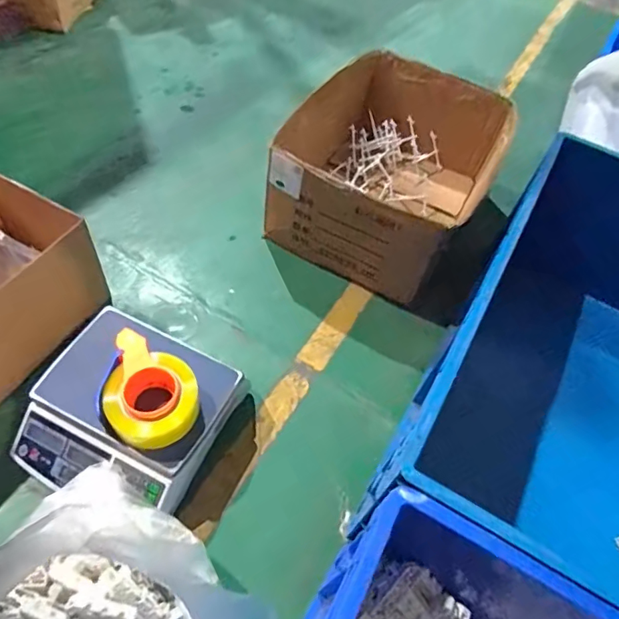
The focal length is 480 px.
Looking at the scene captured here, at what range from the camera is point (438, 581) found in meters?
0.602

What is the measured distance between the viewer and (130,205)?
1.185 metres

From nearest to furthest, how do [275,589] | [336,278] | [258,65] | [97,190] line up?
[275,589] → [336,278] → [97,190] → [258,65]

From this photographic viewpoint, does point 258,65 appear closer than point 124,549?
No

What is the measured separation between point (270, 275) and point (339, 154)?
0.538m

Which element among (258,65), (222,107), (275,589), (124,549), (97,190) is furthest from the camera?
(258,65)

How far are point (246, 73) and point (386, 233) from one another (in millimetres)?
1095

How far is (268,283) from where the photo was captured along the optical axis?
108.3 centimetres

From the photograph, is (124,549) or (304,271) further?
(304,271)

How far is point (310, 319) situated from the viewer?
3.395 feet

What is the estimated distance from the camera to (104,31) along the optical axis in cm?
171.2

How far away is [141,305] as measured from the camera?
1.010 metres

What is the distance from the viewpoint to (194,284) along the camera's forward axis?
1.050m

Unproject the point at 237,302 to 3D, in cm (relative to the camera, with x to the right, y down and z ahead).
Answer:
(-15.5, -1.5, 103.8)

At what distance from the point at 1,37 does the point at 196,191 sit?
1.008 m

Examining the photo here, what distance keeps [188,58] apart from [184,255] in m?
0.952

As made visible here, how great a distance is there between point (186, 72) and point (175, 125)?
0.302m

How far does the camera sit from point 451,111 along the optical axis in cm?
127.2

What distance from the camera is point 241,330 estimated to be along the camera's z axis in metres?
0.996

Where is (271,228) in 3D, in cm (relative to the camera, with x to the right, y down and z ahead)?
(-9.2, -19.4, 114.9)

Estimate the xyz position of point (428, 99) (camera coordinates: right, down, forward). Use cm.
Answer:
(31.8, -56.2, 129.3)

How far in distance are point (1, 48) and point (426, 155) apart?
143.8 cm

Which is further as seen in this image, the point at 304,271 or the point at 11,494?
the point at 304,271
